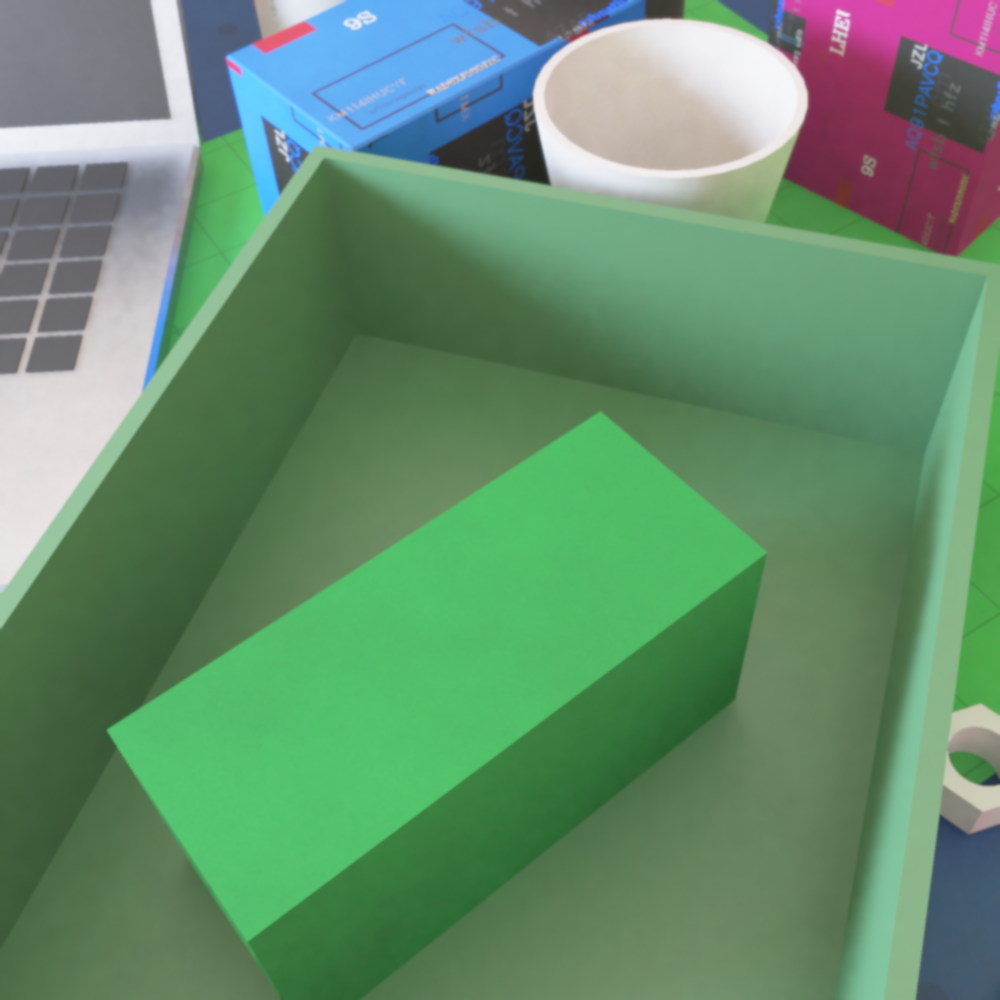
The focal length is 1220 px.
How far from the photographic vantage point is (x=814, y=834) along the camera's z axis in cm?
30.2

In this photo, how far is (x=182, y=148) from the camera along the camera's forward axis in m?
0.47

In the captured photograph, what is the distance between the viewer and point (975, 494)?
0.901ft

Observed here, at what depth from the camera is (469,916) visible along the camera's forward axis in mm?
293

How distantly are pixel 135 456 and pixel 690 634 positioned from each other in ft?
0.46

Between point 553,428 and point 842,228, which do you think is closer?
point 553,428

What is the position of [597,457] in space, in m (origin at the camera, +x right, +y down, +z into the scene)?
(0.023, -0.010, 0.293)

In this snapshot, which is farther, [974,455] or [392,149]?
[392,149]

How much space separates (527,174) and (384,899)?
26.8cm

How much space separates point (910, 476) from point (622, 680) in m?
0.15

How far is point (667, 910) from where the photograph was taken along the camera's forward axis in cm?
29.2

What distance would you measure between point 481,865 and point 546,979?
3.2 cm

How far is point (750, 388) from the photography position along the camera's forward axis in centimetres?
37.8

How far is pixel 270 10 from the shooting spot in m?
0.48

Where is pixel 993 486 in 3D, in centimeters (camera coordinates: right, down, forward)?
(14.9, -0.4, 37.0)

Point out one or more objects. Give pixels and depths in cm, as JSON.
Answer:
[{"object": "nut", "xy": [960, 792], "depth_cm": 29.6}, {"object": "block", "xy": [449, 709], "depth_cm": 25.2}]

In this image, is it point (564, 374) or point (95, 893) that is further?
point (564, 374)

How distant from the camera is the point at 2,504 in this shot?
367 mm
